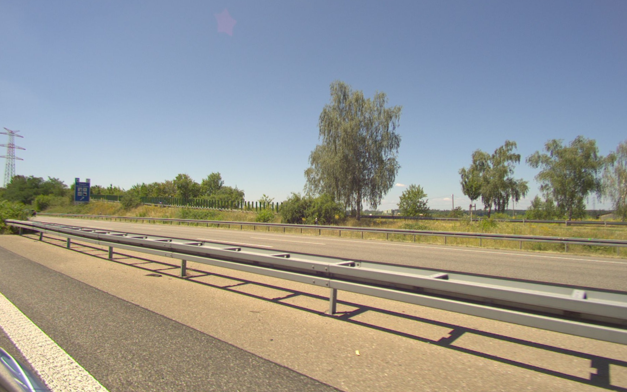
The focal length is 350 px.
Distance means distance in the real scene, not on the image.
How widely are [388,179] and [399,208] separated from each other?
8.64 m

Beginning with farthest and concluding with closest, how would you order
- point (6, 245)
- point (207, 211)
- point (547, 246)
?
1. point (207, 211)
2. point (547, 246)
3. point (6, 245)

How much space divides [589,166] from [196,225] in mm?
45280

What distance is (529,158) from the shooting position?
43.2 metres

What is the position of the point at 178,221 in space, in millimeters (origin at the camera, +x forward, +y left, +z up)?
(41667, 16280, -2936)

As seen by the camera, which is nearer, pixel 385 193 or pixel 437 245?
pixel 437 245

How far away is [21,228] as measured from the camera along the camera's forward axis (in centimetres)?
1596

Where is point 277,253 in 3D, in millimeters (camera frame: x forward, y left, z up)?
(13212, 1360, -2102)

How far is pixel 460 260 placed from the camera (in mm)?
12715

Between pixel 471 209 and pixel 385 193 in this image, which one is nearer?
pixel 471 209

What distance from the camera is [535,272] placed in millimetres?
9943

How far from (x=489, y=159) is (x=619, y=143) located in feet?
57.6

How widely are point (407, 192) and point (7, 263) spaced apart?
40142mm

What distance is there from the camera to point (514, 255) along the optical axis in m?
15.9

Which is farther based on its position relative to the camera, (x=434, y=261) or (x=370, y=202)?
(x=370, y=202)

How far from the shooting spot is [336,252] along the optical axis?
14.4 m

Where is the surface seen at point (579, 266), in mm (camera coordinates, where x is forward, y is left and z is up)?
(12056, -8914, -2310)

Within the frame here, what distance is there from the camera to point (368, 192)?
33.4 m

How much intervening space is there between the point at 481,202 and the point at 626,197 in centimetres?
1893

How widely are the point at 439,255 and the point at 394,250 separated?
2.35 m

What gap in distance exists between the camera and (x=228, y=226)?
3965cm

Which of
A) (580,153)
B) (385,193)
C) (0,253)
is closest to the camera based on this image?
(0,253)

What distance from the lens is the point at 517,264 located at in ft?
39.2
